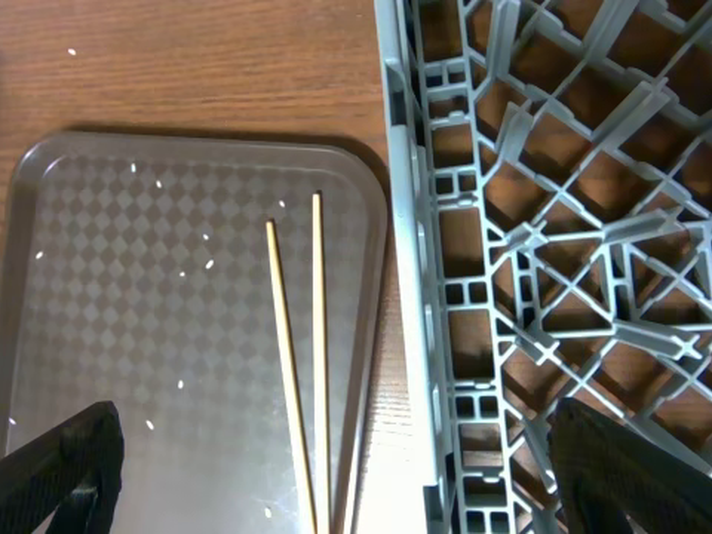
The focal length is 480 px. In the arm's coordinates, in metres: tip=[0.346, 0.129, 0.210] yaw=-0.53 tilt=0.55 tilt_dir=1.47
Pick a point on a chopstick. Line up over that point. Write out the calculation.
Chopstick: at (287, 350)
Spot straight below the gripper: (409, 363)
Offset right in the image ≈ -0.092 m
Offset up in the image ≈ -0.007 m (measured in the arm's xy plane; from this camera angle, the point appears above the landing spot)
Image right, in the arm's axes = (cos(yaw), sin(yaw)) = (cos(-0.53), sin(-0.53)) = (0.863, -0.506)
Image up, in the arm's axes = (-sin(yaw), cos(yaw)) = (0.506, 0.863)
Move = offset right * image right + offset up * image up = -0.092 * (0.863, -0.506) + (-0.007) * (0.506, 0.863) = (-0.083, 0.041) m
Goal = tip + move = (0.346, 0.129) + (-0.083, 0.041) = (0.263, 0.170) m
Distance to move = sqrt((-0.083)^2 + 0.041^2) = 0.093 m
Lined up before moving (within 0.02 m)? 0.093 >= 0.02, so no
